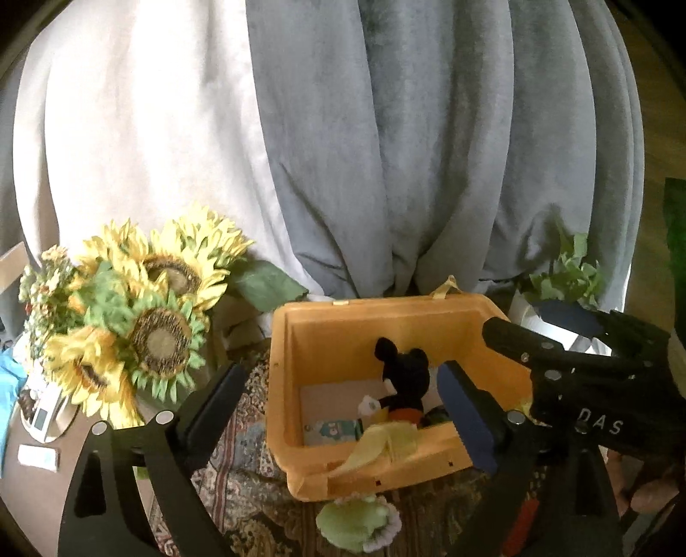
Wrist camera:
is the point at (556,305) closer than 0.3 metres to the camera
Yep
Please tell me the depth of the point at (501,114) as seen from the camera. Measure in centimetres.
22.5
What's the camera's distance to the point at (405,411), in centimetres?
26.8
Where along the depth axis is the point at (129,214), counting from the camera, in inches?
10.4
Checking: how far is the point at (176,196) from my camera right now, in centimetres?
28.6
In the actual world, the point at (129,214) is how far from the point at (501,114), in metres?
0.503
